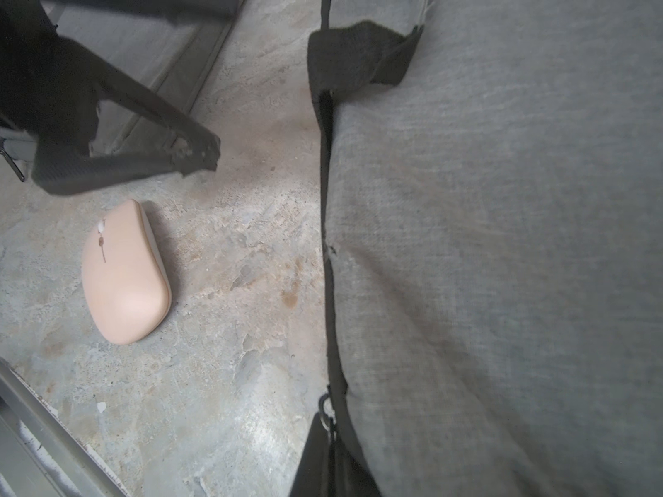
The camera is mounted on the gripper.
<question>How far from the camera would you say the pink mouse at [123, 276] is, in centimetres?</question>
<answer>About 19.0cm.</answer>
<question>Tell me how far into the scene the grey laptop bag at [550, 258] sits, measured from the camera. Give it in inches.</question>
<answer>Close to 4.2in.</answer>
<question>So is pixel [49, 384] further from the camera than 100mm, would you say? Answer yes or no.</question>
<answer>Yes</answer>
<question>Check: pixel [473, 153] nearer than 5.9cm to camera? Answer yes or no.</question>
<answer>No</answer>
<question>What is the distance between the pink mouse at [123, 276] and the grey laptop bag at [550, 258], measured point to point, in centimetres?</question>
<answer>They're about 24.1cm apart.</answer>
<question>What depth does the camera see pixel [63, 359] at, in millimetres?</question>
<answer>About 217mm from the camera.</answer>
